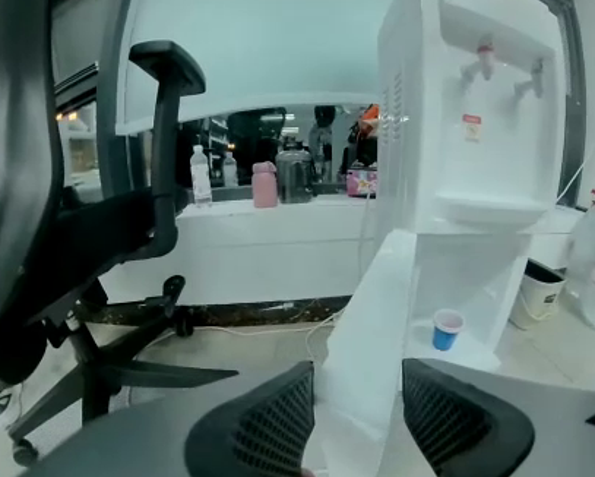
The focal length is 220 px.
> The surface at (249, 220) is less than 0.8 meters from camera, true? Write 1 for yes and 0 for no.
1
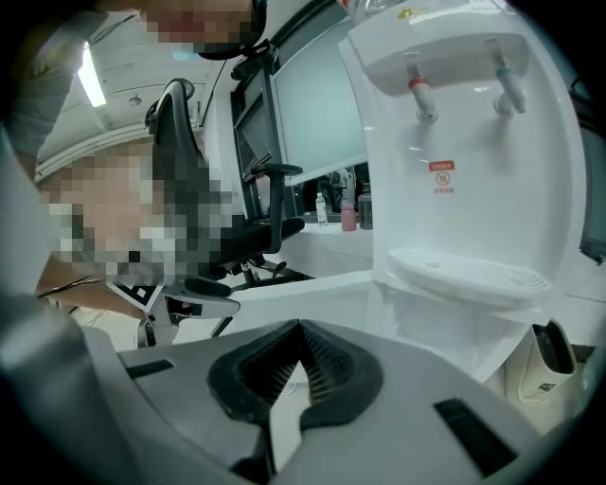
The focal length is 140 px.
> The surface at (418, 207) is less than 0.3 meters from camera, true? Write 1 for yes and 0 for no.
1
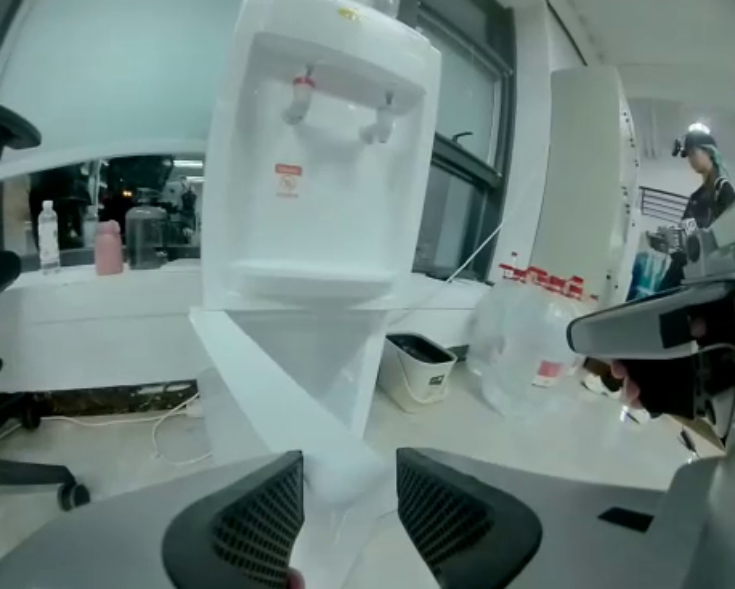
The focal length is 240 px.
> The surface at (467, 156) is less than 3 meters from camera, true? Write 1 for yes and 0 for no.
1
